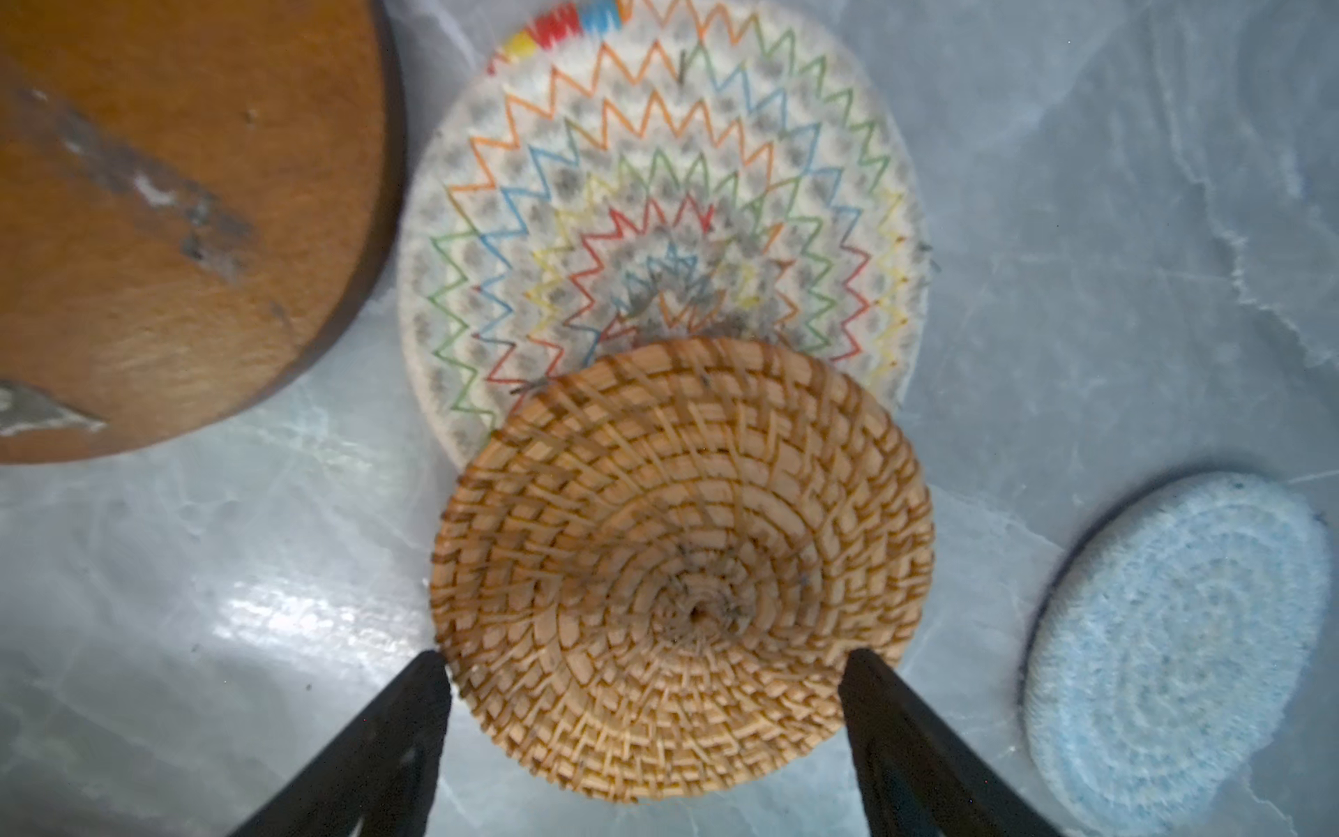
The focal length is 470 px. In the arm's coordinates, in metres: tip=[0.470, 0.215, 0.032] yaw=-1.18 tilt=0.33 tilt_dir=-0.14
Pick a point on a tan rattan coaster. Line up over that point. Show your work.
Tan rattan coaster: pixel (685, 538)
Spot straight below the gripper: (644, 655)
Offset right in the picture ≈ 0.009 m
Offset up in the picture ≈ 0.024 m
Picture right, in the arm's axes = (cos(yaw), sin(yaw)) = (cos(-1.18), sin(-1.18)) = (0.381, -0.925)
Picture up, in the arm's axes = (-sin(yaw), cos(yaw)) = (0.925, 0.381)
Move = offset right × picture right + offset up × picture up = 0.009 × (0.381, -0.925) + 0.024 × (0.925, 0.381) = (0.026, 0.001) m
Target = tip + move = (0.470, 0.215) + (0.026, 0.001) = (0.496, 0.216) m
Distance to move = √(0.026² + 0.001²) = 0.026 m
Lined up already (within 0.02 m)? 0.026 ≥ 0.02, so no
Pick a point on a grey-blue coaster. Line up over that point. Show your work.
Grey-blue coaster: pixel (1178, 629)
Spot straight below the gripper: (644, 655)
Offset right in the picture ≈ 0.158 m
Offset up in the picture ≈ -0.019 m (as if seen from straight overhead; perspective puts the point's pixel above the landing spot)
Picture right, in the arm's axes = (cos(yaw), sin(yaw)) = (cos(-1.18), sin(-1.18)) = (0.381, -0.925)
Picture up, in the arm's axes = (-sin(yaw), cos(yaw)) = (0.925, 0.381)
Move = offset right × picture right + offset up × picture up = 0.158 × (0.381, -0.925) + (-0.019) × (0.925, 0.381) = (0.043, -0.153) m
Target = tip + move = (0.470, 0.215) + (0.043, -0.153) = (0.513, 0.062) m
Distance to move = √(0.043² + (-0.153)²) = 0.159 m
Lined up already (within 0.02 m)? 0.159 ≥ 0.02, so no
